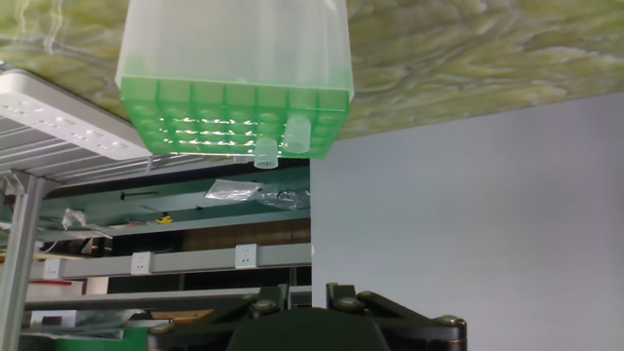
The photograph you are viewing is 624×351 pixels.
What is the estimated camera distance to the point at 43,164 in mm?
528

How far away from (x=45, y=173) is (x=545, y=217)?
0.595 metres

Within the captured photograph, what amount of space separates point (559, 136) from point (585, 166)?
4.3 cm

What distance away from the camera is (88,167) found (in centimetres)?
54.6

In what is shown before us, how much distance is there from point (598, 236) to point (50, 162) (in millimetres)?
620

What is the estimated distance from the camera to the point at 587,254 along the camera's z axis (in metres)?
0.467

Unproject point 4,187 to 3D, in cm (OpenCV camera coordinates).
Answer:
(-40.6, 2.1, 57.8)

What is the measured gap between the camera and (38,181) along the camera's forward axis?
1.873 ft

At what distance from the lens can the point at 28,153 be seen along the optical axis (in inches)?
19.99

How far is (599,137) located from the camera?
490 millimetres

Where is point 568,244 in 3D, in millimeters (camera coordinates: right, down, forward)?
(272, 78, 475)

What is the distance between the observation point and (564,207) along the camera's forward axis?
485 millimetres

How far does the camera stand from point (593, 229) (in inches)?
18.54

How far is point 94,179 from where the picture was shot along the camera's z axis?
1.893 feet

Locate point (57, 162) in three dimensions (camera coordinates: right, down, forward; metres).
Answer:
(-0.306, -0.011, 0.525)

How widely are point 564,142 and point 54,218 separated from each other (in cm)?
71.0
